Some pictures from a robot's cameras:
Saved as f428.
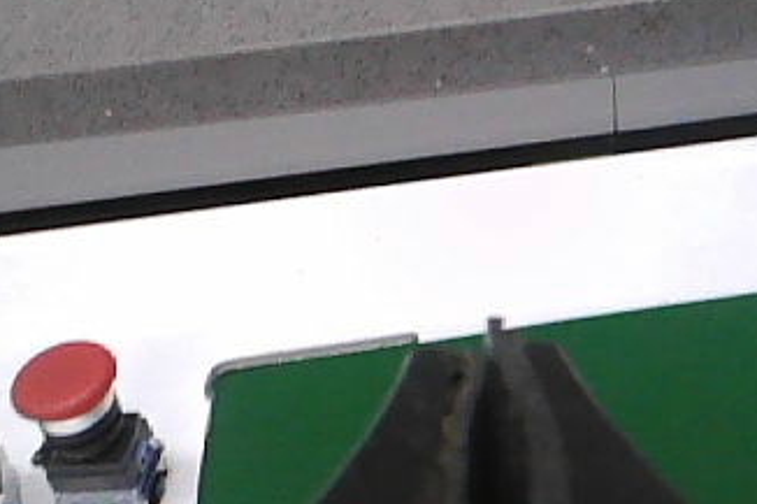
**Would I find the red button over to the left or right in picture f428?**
left

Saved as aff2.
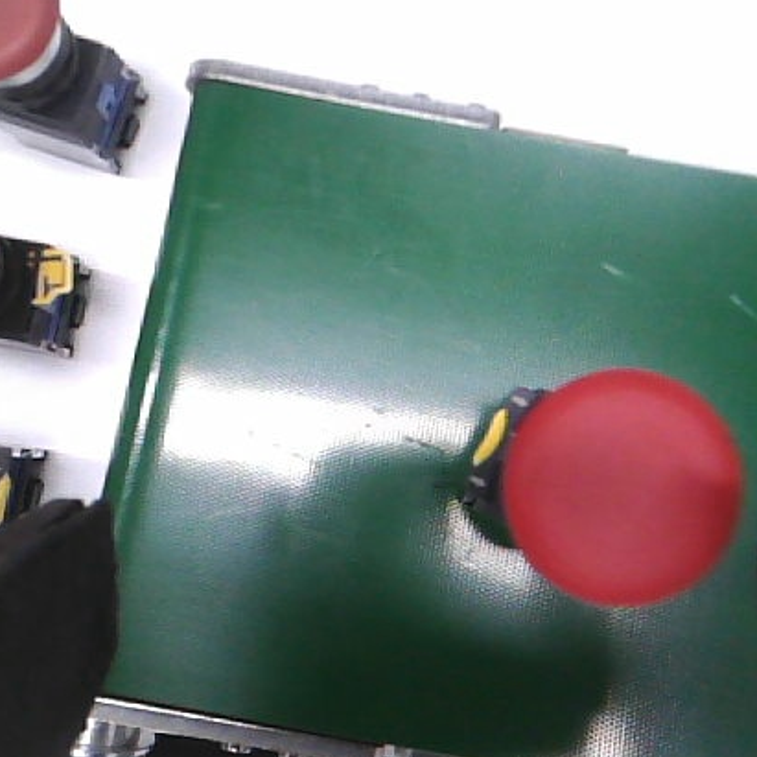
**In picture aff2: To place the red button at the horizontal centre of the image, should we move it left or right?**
left

